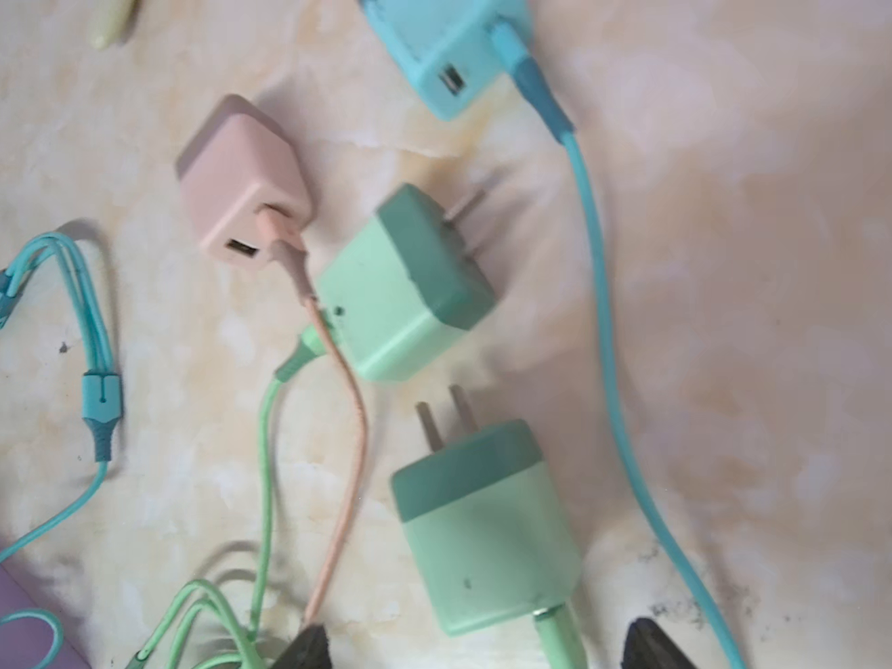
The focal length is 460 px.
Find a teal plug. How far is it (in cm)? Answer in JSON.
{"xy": [487, 531], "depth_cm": 12.1}
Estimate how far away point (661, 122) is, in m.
0.130
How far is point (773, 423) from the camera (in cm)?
11.6
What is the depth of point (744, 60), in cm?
12.2
